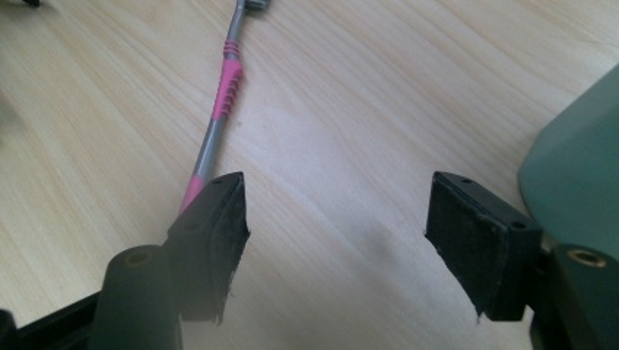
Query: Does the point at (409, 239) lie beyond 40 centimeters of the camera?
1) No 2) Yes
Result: 1) No
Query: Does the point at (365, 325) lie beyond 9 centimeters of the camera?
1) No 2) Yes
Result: 2) Yes
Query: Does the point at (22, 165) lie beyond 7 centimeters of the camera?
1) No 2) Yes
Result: 2) Yes
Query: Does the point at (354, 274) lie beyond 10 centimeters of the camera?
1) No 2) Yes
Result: 2) Yes
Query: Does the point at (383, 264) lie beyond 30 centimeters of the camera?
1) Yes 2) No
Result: 2) No
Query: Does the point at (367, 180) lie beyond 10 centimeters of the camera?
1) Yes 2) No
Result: 1) Yes
